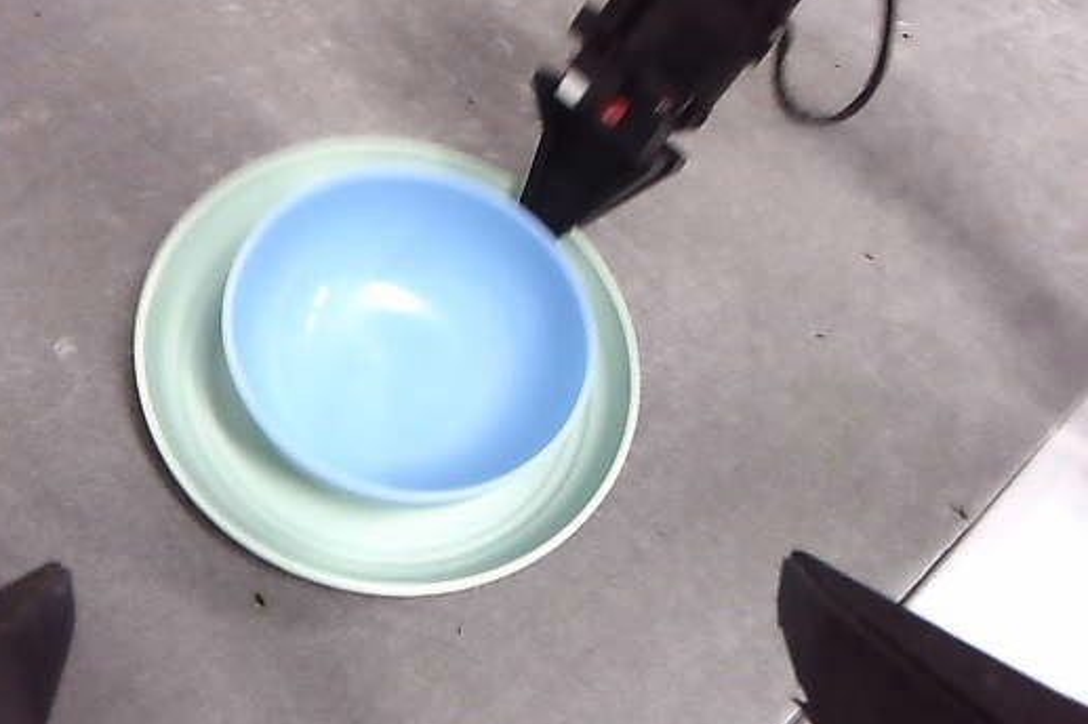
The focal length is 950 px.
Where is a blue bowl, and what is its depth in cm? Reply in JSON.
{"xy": [407, 316], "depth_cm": 43.2}
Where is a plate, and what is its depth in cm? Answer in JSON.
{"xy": [323, 533], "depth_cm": 36.6}
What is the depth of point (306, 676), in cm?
33.6
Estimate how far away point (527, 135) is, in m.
0.54
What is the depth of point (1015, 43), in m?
0.73
